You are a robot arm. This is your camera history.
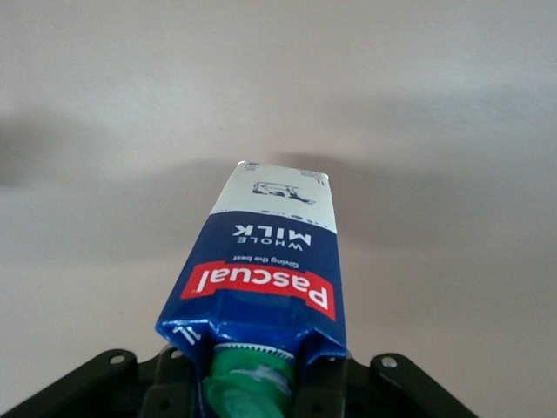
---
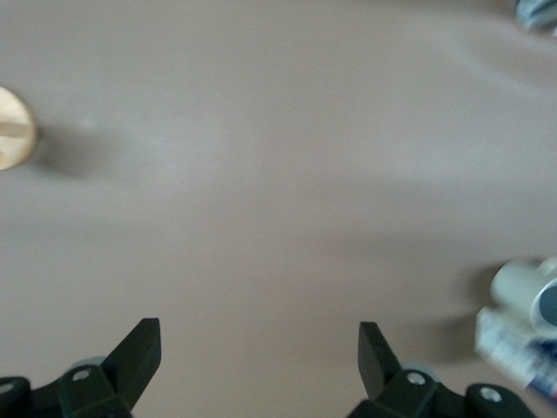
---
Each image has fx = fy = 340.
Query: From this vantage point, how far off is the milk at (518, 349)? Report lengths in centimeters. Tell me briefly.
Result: Estimated at 51.7 centimeters.
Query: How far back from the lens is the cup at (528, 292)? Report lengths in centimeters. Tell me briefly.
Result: It's roughly 49.1 centimeters from the lens.
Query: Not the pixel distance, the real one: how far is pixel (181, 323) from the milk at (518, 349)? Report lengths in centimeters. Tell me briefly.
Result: I'd say 53.7 centimeters.
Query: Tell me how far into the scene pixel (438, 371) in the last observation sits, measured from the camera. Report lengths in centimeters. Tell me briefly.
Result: Pixel (438, 371) in the last observation sits about 58.7 centimeters away.
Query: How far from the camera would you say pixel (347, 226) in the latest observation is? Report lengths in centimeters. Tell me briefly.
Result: I'd say 54.8 centimeters.
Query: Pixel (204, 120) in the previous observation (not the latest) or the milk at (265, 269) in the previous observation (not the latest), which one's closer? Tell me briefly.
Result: The milk at (265, 269) in the previous observation (not the latest) is closest.
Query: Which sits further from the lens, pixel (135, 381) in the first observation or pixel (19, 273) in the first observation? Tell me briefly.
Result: Pixel (19, 273) in the first observation, I'd say.
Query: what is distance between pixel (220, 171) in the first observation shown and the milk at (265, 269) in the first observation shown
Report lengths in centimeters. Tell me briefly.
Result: Looks like 24.8 centimeters.
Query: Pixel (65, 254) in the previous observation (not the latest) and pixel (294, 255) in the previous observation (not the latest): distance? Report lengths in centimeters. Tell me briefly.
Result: Best guess: 36.2 centimeters.
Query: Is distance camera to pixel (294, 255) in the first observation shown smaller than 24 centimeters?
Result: yes
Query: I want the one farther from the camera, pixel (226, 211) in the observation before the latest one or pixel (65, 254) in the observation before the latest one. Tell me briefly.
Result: Farther: pixel (65, 254) in the observation before the latest one
